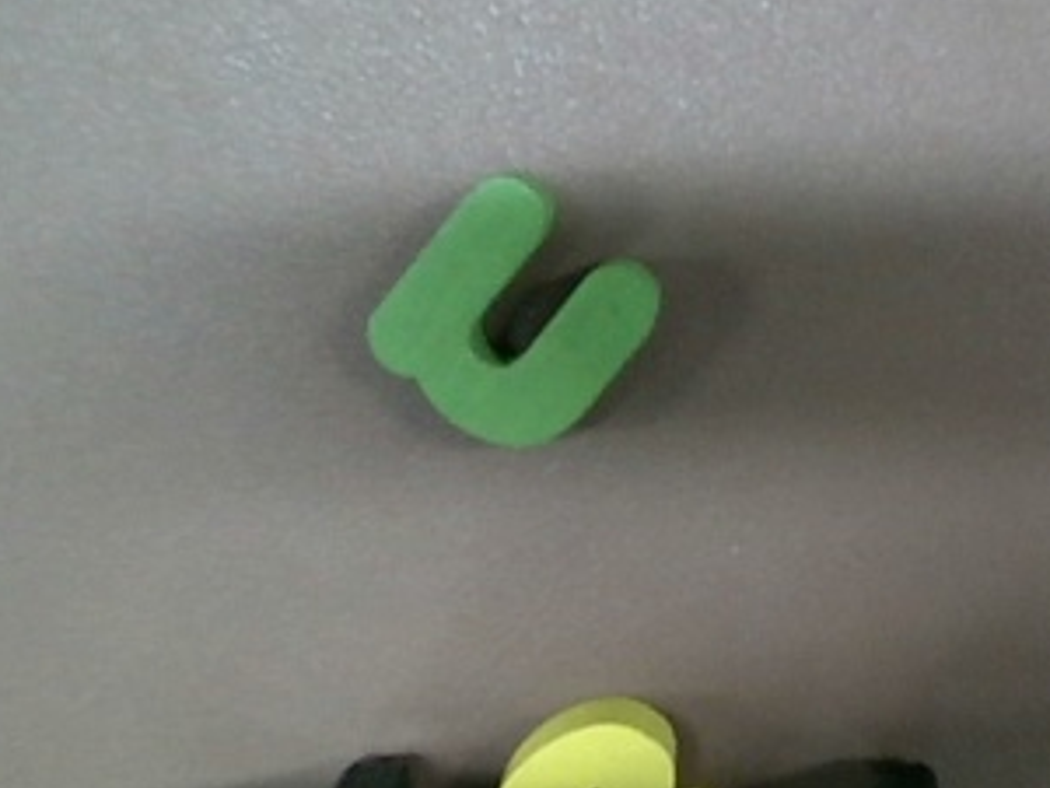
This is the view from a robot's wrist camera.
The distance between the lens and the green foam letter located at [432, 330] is 138 millimetres.
